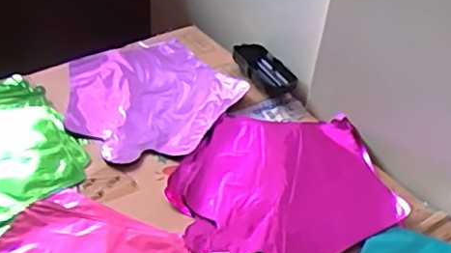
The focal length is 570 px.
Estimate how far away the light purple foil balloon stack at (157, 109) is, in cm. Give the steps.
Edges: (63, 119), (249, 87)
True span ≈ 24.1 cm
Span in the image = √((249 - 63)² + (119 - 87)²) = 189 px
Depth = focal length × true span / span in the image = 570 × 24.1 / 189 = 72.7 cm
